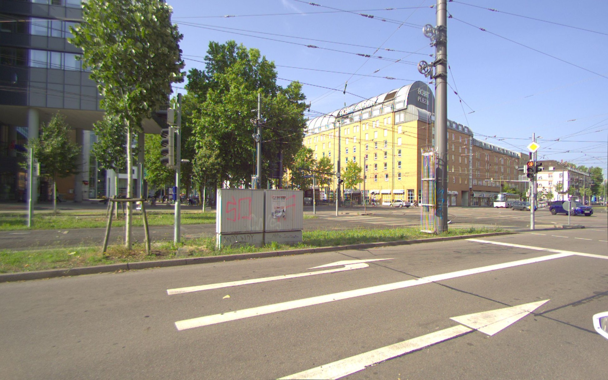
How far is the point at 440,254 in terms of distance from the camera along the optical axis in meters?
7.61

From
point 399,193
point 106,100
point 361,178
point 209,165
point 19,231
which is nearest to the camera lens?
point 106,100

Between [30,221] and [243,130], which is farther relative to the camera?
[243,130]

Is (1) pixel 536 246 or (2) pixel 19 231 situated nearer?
(1) pixel 536 246

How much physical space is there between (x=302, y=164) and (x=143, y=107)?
5444cm

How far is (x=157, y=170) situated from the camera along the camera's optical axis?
2266 inches

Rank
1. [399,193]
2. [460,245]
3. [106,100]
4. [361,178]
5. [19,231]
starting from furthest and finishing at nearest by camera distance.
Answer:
[399,193]
[361,178]
[19,231]
[460,245]
[106,100]

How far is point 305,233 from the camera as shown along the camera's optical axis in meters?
11.8

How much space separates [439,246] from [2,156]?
42.9 m

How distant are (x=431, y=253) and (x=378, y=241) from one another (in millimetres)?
1561

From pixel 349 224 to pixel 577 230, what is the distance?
986 centimetres

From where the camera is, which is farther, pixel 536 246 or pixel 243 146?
pixel 243 146

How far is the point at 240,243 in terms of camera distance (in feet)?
25.8

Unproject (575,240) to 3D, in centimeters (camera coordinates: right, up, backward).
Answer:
(900, -153, -1041)

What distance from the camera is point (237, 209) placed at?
7.86m

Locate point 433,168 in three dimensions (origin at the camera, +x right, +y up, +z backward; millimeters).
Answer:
(4633, 836, -11373)

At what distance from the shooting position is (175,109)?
9431 mm

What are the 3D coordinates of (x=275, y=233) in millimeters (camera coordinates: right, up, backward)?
(-816, -1072, -8415)

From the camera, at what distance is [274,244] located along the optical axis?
801 centimetres

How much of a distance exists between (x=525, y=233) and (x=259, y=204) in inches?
406

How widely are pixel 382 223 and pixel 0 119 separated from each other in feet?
156

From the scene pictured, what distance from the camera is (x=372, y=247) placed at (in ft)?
27.0

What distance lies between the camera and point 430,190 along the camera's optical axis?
11.3m
